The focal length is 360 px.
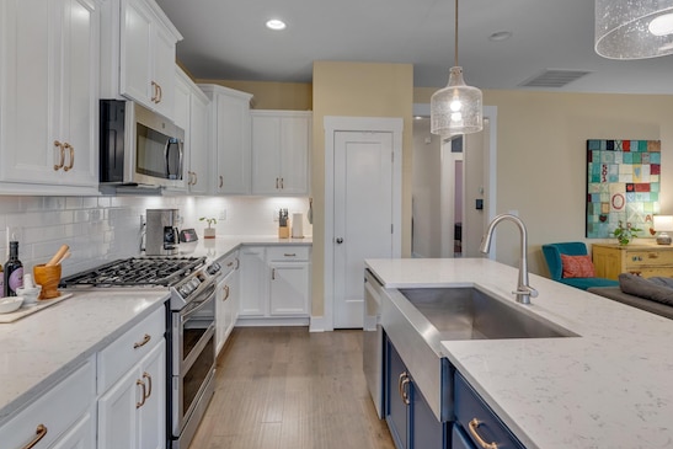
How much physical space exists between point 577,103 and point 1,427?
5752 mm

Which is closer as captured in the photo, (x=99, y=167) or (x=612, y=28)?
(x=612, y=28)

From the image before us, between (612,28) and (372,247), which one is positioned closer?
(612,28)

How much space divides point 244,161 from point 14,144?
9.00 feet

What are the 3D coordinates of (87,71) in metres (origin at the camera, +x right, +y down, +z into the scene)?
(-1.11, -0.68, 1.57)

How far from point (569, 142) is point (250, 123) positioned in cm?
400

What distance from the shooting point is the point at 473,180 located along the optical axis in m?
5.14

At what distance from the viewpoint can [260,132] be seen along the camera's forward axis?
3964 millimetres

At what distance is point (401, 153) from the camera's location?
3.73m

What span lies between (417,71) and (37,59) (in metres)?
3.44

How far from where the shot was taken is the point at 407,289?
79.6 inches

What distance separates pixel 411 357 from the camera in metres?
1.45

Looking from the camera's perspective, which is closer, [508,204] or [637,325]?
[637,325]

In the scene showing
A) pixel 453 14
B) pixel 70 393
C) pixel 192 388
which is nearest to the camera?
pixel 70 393

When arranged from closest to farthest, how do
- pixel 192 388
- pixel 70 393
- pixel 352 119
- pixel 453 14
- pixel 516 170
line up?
pixel 70 393, pixel 192 388, pixel 453 14, pixel 352 119, pixel 516 170

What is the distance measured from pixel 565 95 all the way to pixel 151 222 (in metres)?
5.00

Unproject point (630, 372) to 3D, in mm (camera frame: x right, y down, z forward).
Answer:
(729, 364, 915)

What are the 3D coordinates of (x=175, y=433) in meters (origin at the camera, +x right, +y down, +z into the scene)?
(-0.79, 1.03, 1.80)

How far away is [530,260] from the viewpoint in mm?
4689

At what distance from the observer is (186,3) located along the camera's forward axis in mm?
2516

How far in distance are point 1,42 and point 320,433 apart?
2.26 meters

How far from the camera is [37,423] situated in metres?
0.89

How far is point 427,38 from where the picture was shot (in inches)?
122
